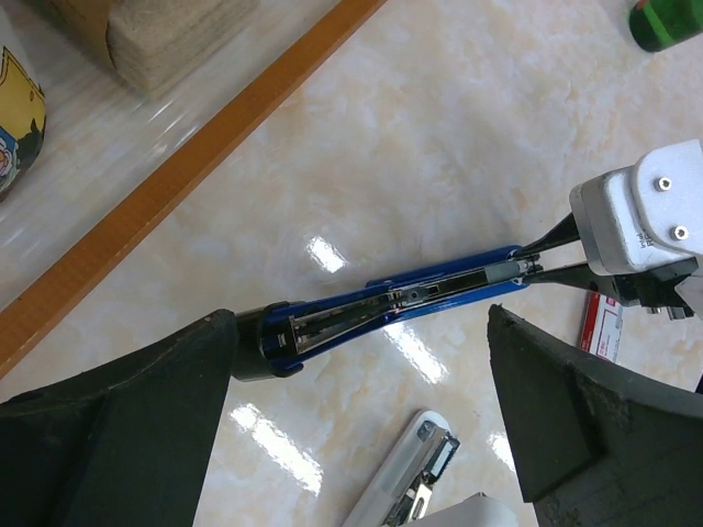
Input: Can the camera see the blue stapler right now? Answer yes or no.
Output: Yes
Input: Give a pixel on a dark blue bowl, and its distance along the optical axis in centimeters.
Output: This image doesn't seem to have a dark blue bowl in it.
